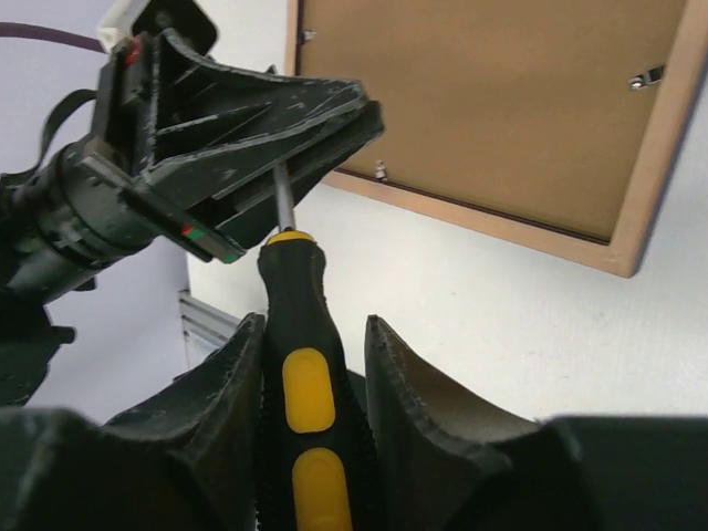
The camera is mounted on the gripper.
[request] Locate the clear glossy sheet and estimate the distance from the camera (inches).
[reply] I can't spot any clear glossy sheet.
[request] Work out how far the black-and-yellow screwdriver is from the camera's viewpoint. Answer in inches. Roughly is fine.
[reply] approx. 4in
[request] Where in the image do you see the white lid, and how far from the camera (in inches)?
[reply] I can't answer that: there isn't a white lid in the photo.
